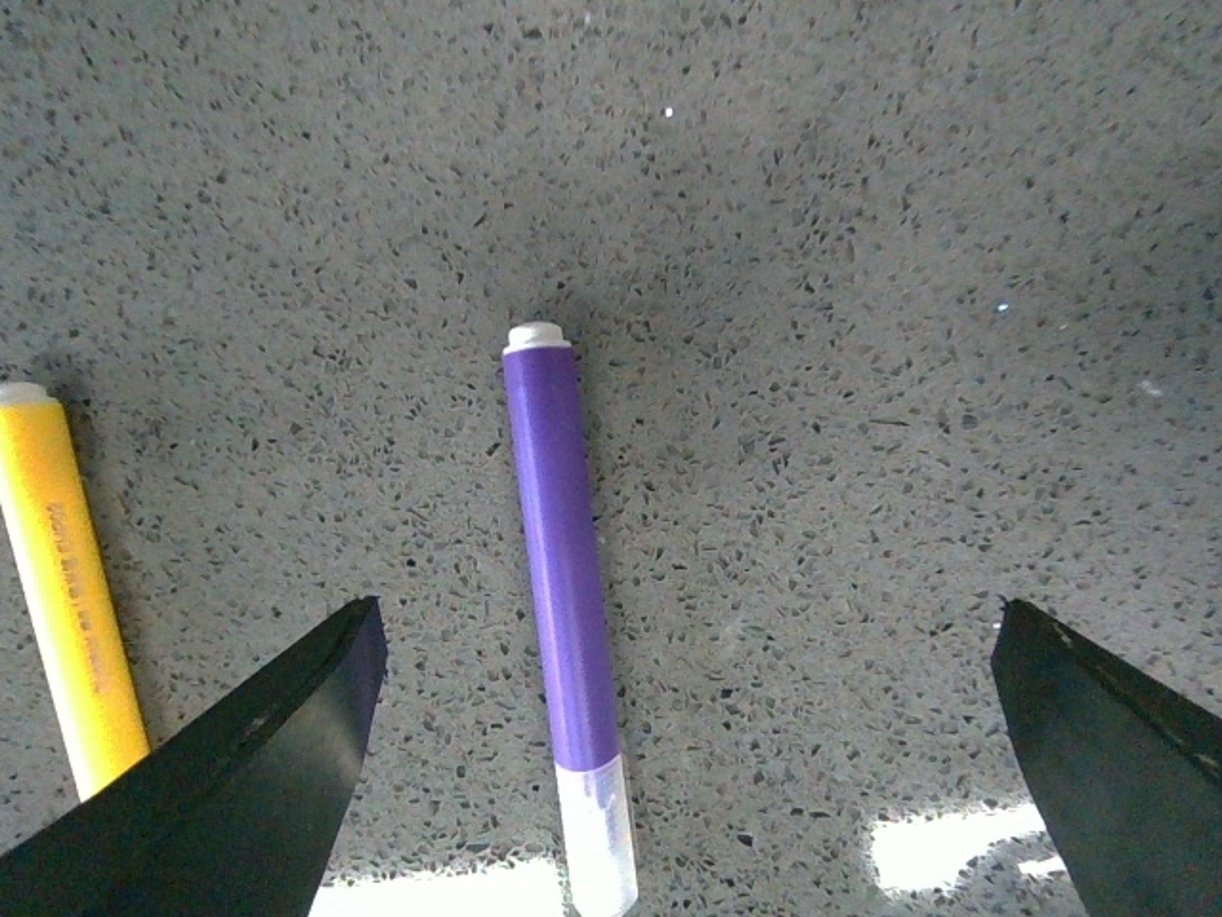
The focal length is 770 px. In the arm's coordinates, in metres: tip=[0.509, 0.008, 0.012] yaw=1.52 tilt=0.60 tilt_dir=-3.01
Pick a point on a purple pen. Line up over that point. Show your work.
Purple pen: pixel (562, 602)
Going straight down, the gripper lands at: (683, 585)
Error right in the image ≈ -0.026 m
Error up in the image ≈ -0.004 m
Image right, in the arm's axes = (cos(yaw), sin(yaw)) = (cos(1.52), sin(1.52)) = (0.051, 0.999)
Image up, in the arm's axes = (-sin(yaw), cos(yaw)) = (-0.999, 0.051)
Move = error right × image right + error up × image up = -0.026 × (0.051, 0.999) + (-0.004) × (-0.999, 0.051) = (0.003, -0.026) m
New position = tip + move = (0.509, 0.008) + (0.003, -0.026) = (0.512, -0.018) m
Length of the move = √(0.003² + (-0.026)²) = 0.026 m
Lined up already (within 0.02 m)? 0.026 ≥ 0.02, so no
